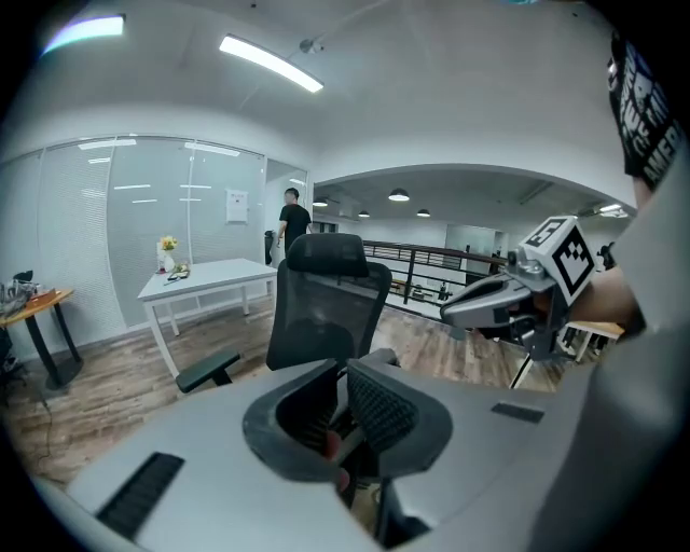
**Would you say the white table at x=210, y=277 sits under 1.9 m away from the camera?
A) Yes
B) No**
A)

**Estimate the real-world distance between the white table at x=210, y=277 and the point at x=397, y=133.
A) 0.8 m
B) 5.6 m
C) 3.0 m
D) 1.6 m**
C)

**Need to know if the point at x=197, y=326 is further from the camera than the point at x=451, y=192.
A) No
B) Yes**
A)

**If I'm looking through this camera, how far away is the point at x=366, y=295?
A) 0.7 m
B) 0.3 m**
A)

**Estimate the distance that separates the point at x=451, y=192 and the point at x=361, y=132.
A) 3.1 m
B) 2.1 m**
A)

